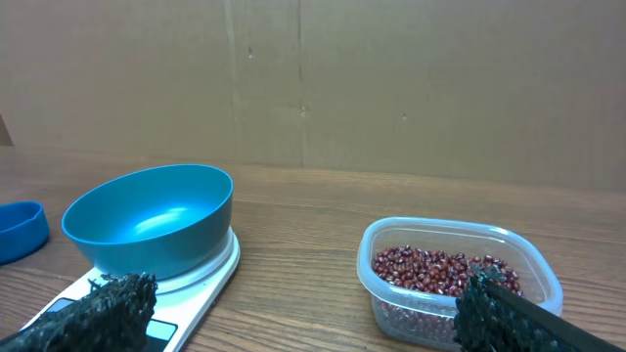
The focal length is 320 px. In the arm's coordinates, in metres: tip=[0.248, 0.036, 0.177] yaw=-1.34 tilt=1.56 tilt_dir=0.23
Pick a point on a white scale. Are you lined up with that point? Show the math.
White scale: pixel (188, 292)
Spot straight below the gripper: below the image
Error right in the image ≈ -0.127 m
Error up in the image ≈ 0.167 m
Image right, in the arm's axes = (cos(yaw), sin(yaw)) = (cos(-1.34), sin(-1.34)) = (0.229, -0.973)
Image up, in the arm's axes = (-sin(yaw), cos(yaw)) = (0.973, 0.229)
Move = error right × image right + error up × image up = -0.127 × (0.229, -0.973) + 0.167 × (0.973, 0.229) = (0.133, 0.162) m
Target = tip + move = (0.248, 0.036) + (0.133, 0.162) = (0.381, 0.198) m
Length of the move = √(0.133² + 0.162²) = 0.210 m
Lined up (within 0.02 m)? 0.210 ≥ 0.02, so no
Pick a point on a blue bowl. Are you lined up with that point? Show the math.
Blue bowl: pixel (144, 225)
Spot straight below the gripper: below the image
Error right in the image ≈ -0.212 m
Error up in the image ≈ 0.257 m
Image right, in the arm's axes = (cos(yaw), sin(yaw)) = (cos(-1.34), sin(-1.34)) = (0.229, -0.973)
Image up, in the arm's axes = (-sin(yaw), cos(yaw)) = (0.973, 0.229)
Move = error right × image right + error up × image up = -0.212 × (0.229, -0.973) + 0.257 × (0.973, 0.229) = (0.202, 0.265) m
Target = tip + move = (0.248, 0.036) + (0.202, 0.265) = (0.450, 0.301) m
Length of the move = √(0.202² + 0.265²) = 0.333 m
Lined up (within 0.02 m)? 0.333 ≥ 0.02, so no
